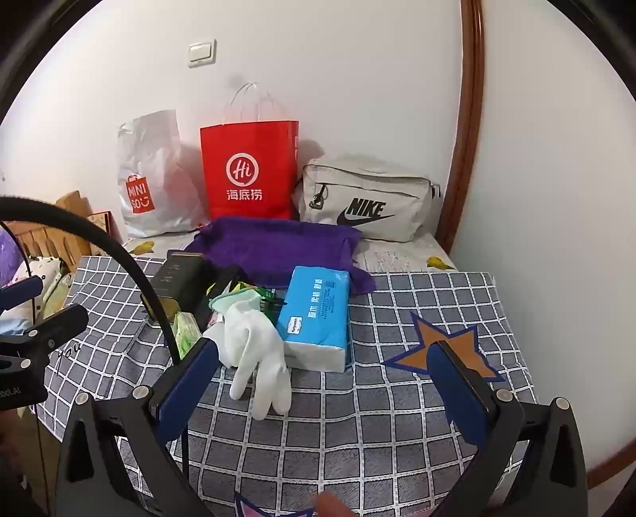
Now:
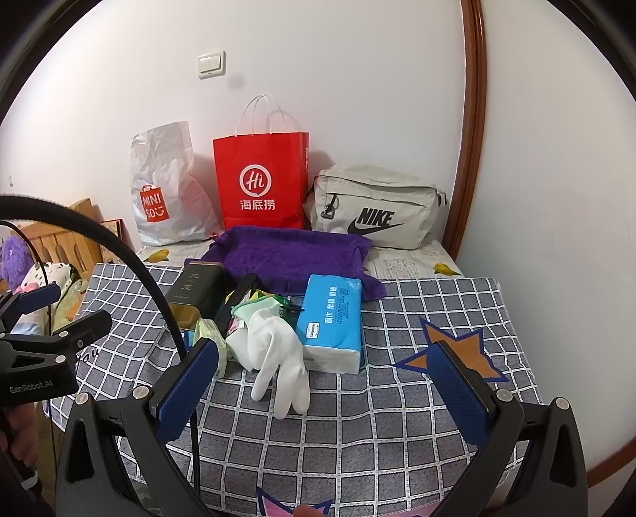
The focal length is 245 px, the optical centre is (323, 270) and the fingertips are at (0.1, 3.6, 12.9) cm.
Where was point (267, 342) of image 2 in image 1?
[244, 338]
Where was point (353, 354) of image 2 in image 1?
[338, 351]
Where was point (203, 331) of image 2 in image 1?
[181, 325]
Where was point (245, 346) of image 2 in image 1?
[222, 341]
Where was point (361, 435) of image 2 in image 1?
[346, 439]
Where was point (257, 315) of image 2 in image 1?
[234, 309]
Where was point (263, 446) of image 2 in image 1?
[241, 448]
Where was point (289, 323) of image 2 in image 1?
[269, 317]
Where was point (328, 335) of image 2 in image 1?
[311, 330]
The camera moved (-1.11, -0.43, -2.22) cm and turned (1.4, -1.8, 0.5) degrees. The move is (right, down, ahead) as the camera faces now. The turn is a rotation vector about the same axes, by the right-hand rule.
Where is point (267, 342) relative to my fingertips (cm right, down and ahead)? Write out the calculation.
Same point in image 1: (244, 338)
Lens distortion: too large to triangulate
Depth: about 26.8 cm
Right of the camera: about -6.4 cm
Down from the camera: about 8.3 cm
Offset = (right, down, depth) - fingertips = (-6.4, 8.3, 26.8) - (0.1, 3.6, 12.9) = (-6.5, 4.7, 13.9) cm
Between the fingers? no
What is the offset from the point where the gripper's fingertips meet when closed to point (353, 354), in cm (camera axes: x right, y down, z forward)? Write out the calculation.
Same point in image 1: (338, 351)
Lens distortion: small
With the camera's turn undone = (338, 351) rotated by (-1.4, 1.8, -0.5) degrees = (347, 358)
Disparity in x = 347 - 353 = -6 px, too small to triangulate
Depth: about 29.3 cm
Right of the camera: about 3.8 cm
Down from the camera: about 10.4 cm
Offset = (right, down, depth) - fingertips = (3.8, 10.4, 29.3) - (0.1, 3.6, 12.9) = (3.7, 6.8, 16.4) cm
Between the fingers? no
